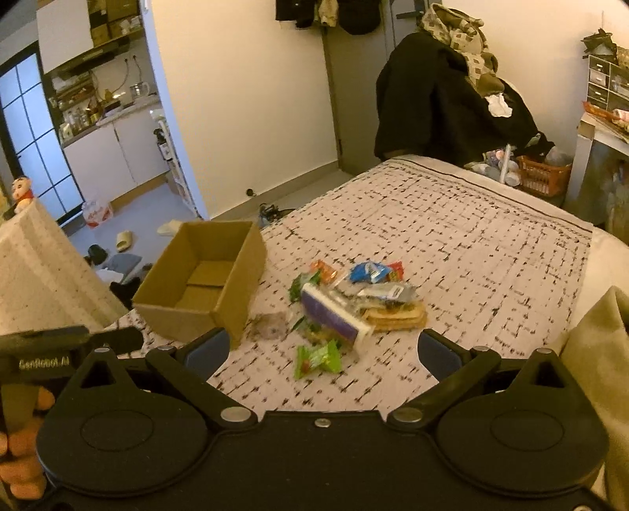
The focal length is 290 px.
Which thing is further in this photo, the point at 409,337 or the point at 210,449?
the point at 409,337

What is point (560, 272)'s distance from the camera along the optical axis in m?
0.372

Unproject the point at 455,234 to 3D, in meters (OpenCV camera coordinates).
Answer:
(0.244, -0.043, 0.504)

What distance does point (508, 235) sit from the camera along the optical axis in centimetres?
47.8

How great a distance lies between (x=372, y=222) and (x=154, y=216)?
5.613 feet

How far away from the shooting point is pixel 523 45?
23.97 inches

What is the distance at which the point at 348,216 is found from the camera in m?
0.604

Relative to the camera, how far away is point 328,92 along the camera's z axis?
1546 millimetres

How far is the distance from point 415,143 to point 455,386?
78.9 cm

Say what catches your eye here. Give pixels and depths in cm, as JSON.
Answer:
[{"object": "green wrapper", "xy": [319, 358], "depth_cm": 33.5}, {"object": "box", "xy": [205, 283], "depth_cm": 49.8}]

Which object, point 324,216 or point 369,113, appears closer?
point 324,216

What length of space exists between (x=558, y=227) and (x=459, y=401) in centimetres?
60.4

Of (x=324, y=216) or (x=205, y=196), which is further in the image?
(x=205, y=196)

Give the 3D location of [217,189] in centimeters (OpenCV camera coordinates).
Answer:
(-54.7, -35.7, 142.2)

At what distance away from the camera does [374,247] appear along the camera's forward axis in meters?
0.518

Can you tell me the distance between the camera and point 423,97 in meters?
0.636

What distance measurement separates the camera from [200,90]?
1117 mm

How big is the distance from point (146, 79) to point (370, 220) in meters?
2.797
